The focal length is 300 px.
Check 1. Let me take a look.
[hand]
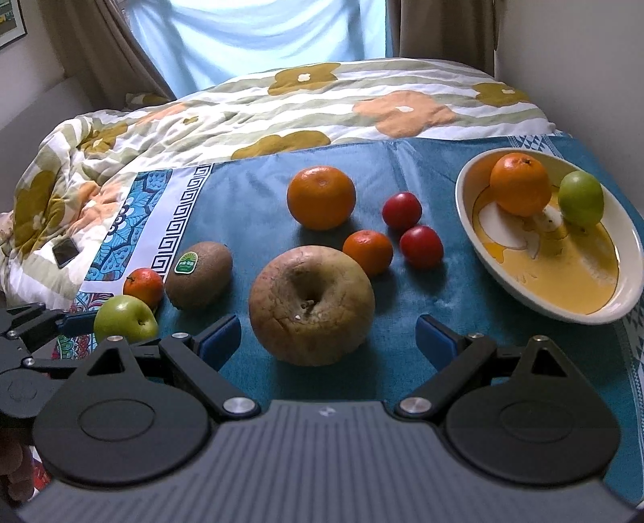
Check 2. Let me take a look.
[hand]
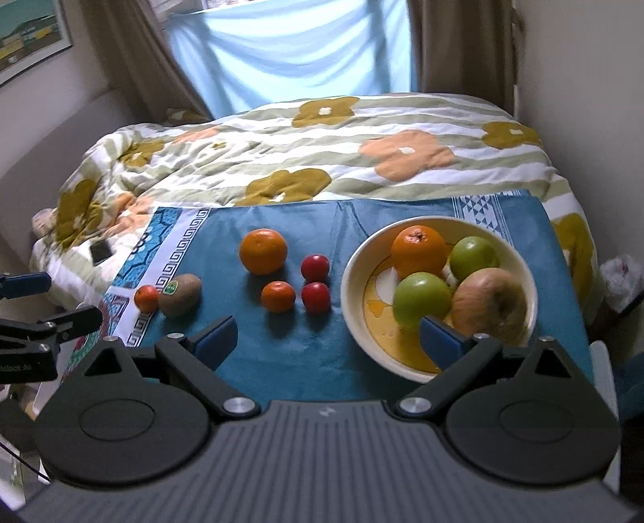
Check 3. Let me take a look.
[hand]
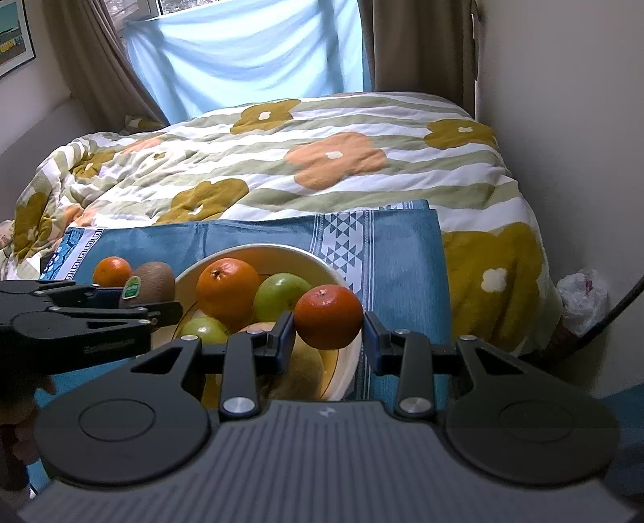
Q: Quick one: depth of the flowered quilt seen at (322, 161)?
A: 0.800 m
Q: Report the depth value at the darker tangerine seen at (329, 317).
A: 0.129 m
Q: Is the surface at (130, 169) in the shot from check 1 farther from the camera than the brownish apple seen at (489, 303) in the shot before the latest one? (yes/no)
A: yes
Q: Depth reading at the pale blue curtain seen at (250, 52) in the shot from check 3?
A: 1.268 m
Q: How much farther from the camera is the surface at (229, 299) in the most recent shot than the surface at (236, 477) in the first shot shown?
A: 0.205 m
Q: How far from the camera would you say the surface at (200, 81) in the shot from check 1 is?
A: 1.343 m
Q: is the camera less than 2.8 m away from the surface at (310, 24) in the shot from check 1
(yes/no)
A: yes
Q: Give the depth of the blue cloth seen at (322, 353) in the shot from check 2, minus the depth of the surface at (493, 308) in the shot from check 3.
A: -0.163 m
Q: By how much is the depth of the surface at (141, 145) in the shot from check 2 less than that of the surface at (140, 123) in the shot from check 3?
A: 0.206 m
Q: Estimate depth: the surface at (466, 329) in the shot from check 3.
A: 0.445 m
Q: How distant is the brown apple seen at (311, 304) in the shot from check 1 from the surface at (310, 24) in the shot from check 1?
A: 1.522 m
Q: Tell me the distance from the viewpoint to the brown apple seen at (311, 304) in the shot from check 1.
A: 0.156 m
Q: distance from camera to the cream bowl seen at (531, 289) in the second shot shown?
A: 0.246 m
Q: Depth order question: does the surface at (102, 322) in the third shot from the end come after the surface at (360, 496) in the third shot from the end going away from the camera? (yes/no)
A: yes
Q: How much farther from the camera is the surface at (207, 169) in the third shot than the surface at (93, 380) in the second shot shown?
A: 0.860 m
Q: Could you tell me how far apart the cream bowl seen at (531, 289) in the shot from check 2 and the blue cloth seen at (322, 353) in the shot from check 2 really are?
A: 0.219 m
